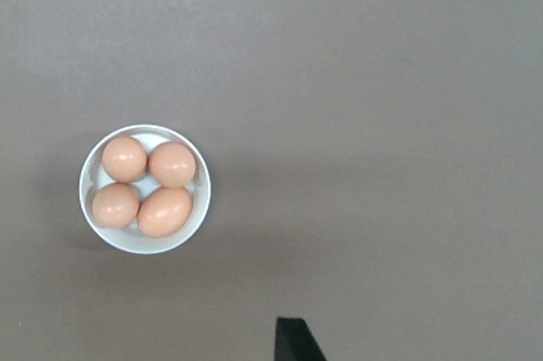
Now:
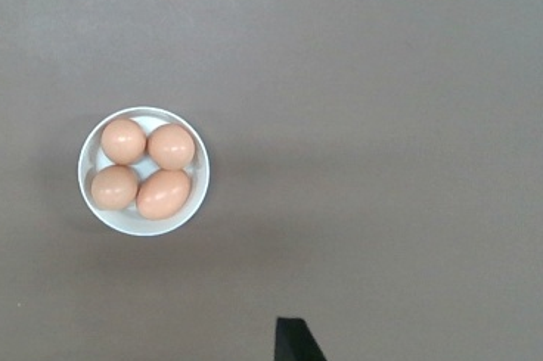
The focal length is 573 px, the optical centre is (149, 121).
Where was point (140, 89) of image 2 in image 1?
[141, 106]
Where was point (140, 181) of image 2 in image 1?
[142, 199]
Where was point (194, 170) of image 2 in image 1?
[195, 187]
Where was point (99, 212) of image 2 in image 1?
[100, 231]
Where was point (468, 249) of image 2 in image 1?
[470, 265]
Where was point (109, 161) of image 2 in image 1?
[110, 179]
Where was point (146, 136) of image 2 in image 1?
[147, 154]
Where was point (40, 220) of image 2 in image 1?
[41, 237]
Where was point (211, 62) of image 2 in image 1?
[212, 79]
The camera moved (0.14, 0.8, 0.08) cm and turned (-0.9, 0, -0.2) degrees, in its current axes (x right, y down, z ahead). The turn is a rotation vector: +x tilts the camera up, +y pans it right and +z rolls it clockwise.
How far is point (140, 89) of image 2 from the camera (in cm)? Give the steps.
Same point in image 1: (141, 106)
Lens distortion: small
Corrected for the turn = (141, 106) rotated by (0.9, 0, 0.2) degrees = (141, 97)
Disparity in y = 97 - 89 = 8 px, too small to triangulate
Estimated depth: about 55.4 cm
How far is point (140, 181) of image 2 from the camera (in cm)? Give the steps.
Same point in image 1: (142, 199)
Lens distortion: small
Corrected for the turn = (142, 199) rotated by (0.9, 0, 0.2) degrees = (142, 190)
Disparity in y = 190 - 181 = 9 px, too small to triangulate
Estimated depth: about 53.2 cm
